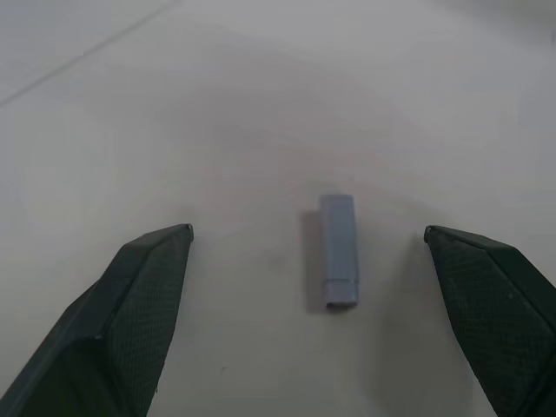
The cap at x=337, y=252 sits 0.098m from the camera.
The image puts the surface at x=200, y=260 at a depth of 0.103m.
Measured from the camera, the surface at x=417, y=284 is 0.099m away.
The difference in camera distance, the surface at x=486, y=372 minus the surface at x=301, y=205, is -0.041m.
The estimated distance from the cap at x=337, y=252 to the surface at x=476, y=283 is 0.036m.
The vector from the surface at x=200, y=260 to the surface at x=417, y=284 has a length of 0.064m.
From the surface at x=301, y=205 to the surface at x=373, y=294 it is 0.035m.
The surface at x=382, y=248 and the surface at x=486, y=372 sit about 0.042m from each other.
